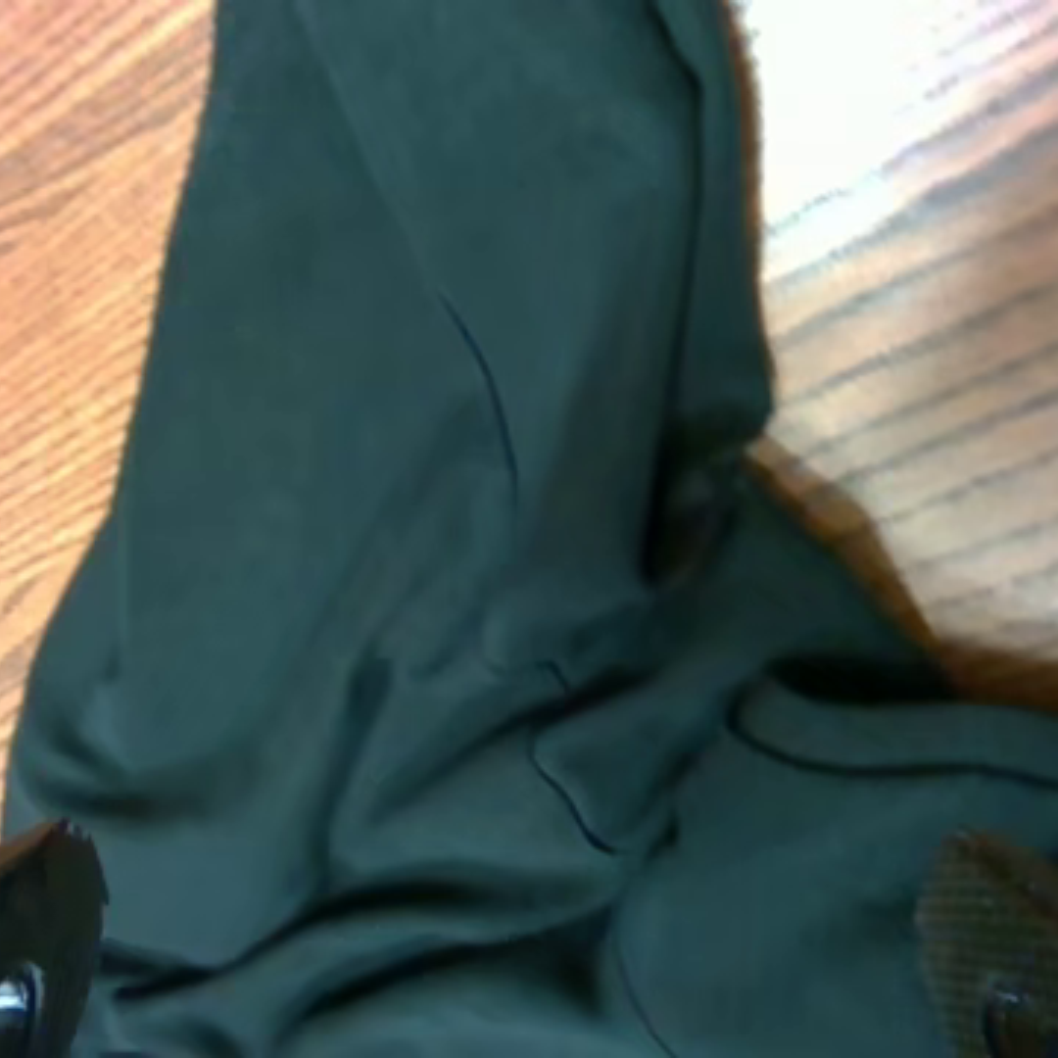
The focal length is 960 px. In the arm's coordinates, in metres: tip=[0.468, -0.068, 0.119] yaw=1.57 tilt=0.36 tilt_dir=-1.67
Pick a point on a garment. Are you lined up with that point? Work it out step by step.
Garment: pixel (512, 762)
Going straight down, the gripper lands at: (714, 484)
Error right in the image ≈ -0.041 m
Error up in the image ≈ -0.076 m
Image right, in the arm's axes = (cos(yaw), sin(yaw)) = (cos(1.57), sin(1.57)) = (0.001, 1.000)
Image up, in the arm's axes = (-sin(yaw), cos(yaw)) = (-1.000, 0.001)
Move = error right × image right + error up × image up = -0.041 × (0.001, 1.000) + (-0.076) × (-1.000, 0.001) = (0.076, -0.041) m
Goal = tip + move = (0.468, -0.068) + (0.076, -0.041) = (0.544, -0.109) m
Length of the move = √(0.076² + (-0.041)²) = 0.086 m
Lined up (within 0.02 m)? 0.086 ≥ 0.02, so no
